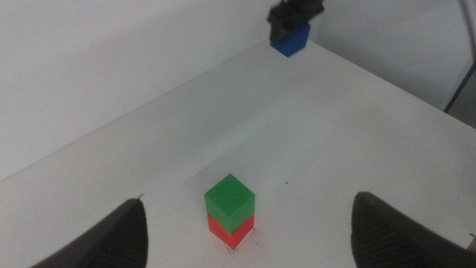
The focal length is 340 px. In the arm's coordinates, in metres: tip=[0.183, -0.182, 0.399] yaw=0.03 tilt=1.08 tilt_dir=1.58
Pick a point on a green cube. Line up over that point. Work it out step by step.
Green cube: pixel (228, 197)
Spot straight below the gripper: below the image
Offset right in the image ≈ -0.010 m
Offset up in the image ≈ 0.183 m
Image right, in the arm's axes = (cos(yaw), sin(yaw)) = (cos(0.03), sin(0.03)) = (1.000, 0.030)
Image up, in the arm's axes = (-sin(yaw), cos(yaw)) = (-0.030, 1.000)
Move = offset right × image right + offset up × image up = -0.010 × (1.000, 0.030) + 0.183 × (-0.030, 1.000) = (-0.015, 0.183) m
Target = tip + move = (0.183, -0.182) + (-0.015, 0.183) = (0.168, 0.001) m
Distance to move = √((-0.015)² + 0.183²) = 0.184 m
Already lined up (within 0.02 m)? 0.184 ≥ 0.02, so no
